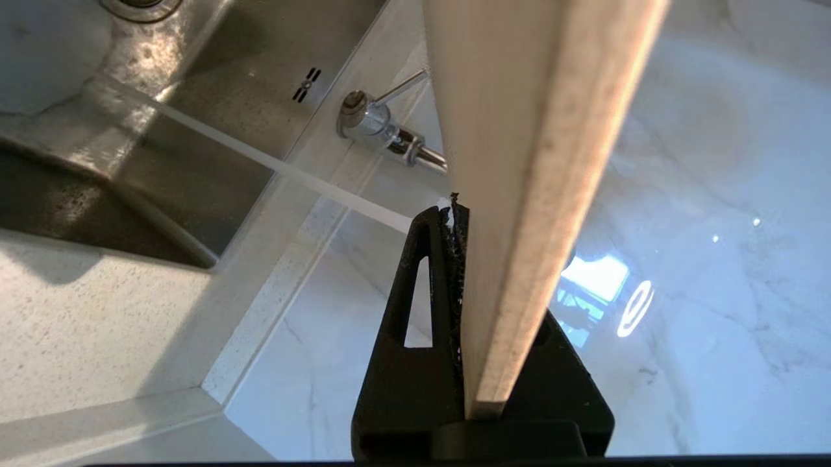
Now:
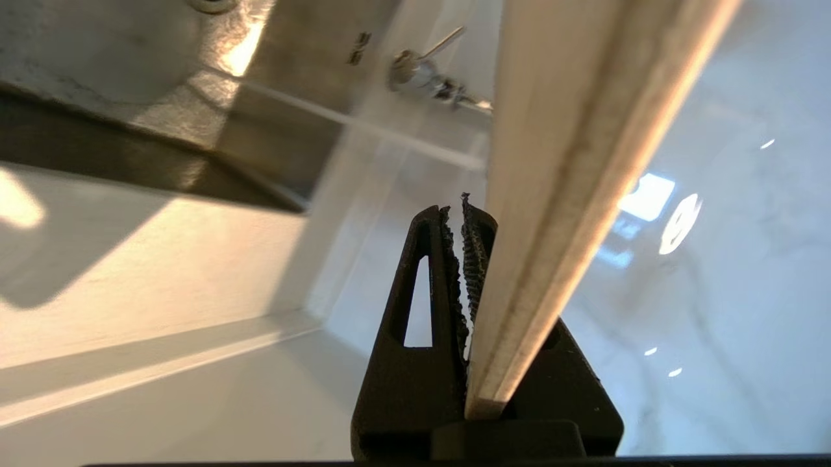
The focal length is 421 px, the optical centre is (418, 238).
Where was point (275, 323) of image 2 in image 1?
[149, 410]
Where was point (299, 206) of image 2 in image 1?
[209, 260]
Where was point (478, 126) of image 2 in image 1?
[436, 186]
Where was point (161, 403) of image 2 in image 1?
out of view
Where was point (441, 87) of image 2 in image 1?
[396, 138]
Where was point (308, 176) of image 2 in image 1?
[224, 226]
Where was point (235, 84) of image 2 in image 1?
[151, 108]
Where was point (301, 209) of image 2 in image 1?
[211, 264]
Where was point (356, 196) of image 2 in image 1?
[284, 254]
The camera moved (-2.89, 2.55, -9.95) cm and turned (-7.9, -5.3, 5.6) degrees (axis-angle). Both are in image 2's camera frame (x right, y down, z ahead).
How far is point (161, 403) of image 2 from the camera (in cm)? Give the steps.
Same point in image 1: out of view, so can't triangulate
Depth: about 38.7 cm
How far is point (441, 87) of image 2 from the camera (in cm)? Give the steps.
Same point in image 1: (396, 138)
Lens distortion: small
Corrected for the turn = (396, 138) rotated by (7.9, 5.3, -5.6) degrees = (422, 75)
Disparity in x = 422 - 441 = -19 px
Pixels from centre = 422 - 418 = 4 px
Depth = (focal length * move right - pixels from centre * move ahead) / disparity = (421 * (-2.89) - 4 * (-9.95)) / (-19) = (-1216.69 - (-39.8)) / (-19) = -1176.89 / (-19) = 61.9 cm
